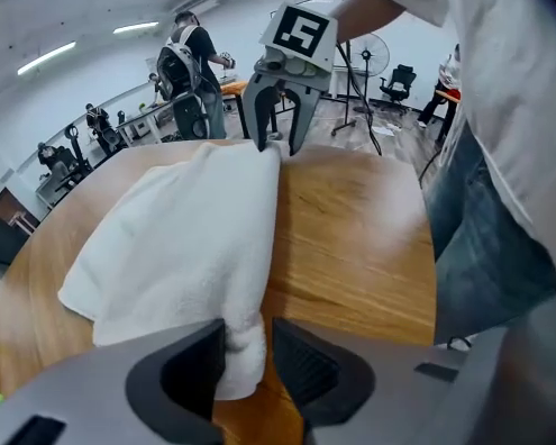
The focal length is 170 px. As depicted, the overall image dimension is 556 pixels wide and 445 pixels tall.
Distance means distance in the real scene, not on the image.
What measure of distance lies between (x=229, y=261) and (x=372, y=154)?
29.0 centimetres

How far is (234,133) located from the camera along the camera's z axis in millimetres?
2425

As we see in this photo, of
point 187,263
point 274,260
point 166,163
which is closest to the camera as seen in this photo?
point 187,263

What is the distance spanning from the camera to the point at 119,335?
79 mm

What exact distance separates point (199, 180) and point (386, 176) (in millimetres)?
257

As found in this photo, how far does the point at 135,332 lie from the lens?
84mm

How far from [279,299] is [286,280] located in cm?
1.7

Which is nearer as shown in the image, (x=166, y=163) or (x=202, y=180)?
(x=202, y=180)

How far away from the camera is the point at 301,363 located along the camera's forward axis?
0.204ft

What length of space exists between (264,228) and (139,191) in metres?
0.228

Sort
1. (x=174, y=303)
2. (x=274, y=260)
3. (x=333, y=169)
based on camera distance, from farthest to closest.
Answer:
(x=333, y=169), (x=274, y=260), (x=174, y=303)

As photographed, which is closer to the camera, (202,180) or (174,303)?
(174,303)

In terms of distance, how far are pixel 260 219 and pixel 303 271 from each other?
0.189ft

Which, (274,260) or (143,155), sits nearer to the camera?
(274,260)

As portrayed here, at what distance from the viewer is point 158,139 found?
2044 mm

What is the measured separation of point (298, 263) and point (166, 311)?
113 millimetres

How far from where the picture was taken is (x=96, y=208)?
0.772 feet

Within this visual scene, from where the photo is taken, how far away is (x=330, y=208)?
0.617ft

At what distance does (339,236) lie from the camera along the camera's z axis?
0.530ft

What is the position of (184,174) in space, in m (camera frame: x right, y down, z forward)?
(-0.126, -0.069, 0.207)

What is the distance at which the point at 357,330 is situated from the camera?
0.104 meters

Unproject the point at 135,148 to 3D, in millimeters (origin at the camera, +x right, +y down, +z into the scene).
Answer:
(-528, -299, 482)

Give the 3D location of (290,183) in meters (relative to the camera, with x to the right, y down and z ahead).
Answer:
(0.017, -0.051, 0.223)
